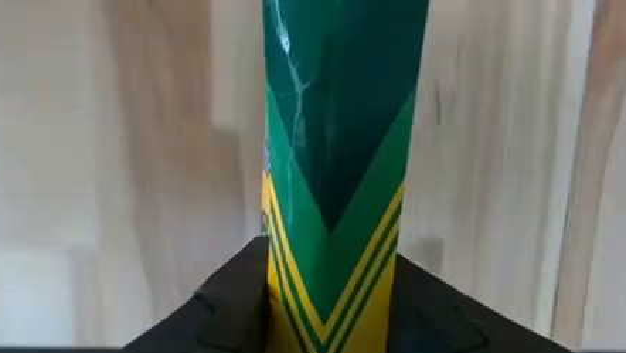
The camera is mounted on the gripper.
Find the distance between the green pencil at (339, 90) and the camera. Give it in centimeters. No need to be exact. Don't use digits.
seven centimetres
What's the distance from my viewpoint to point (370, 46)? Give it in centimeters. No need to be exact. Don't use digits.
six centimetres
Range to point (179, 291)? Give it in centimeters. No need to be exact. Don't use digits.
eighteen centimetres
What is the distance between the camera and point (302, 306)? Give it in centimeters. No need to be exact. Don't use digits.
seven centimetres
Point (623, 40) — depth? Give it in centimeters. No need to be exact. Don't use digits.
seventeen centimetres
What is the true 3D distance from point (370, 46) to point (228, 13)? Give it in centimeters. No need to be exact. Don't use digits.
eleven centimetres
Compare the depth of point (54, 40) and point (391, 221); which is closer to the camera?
point (391, 221)
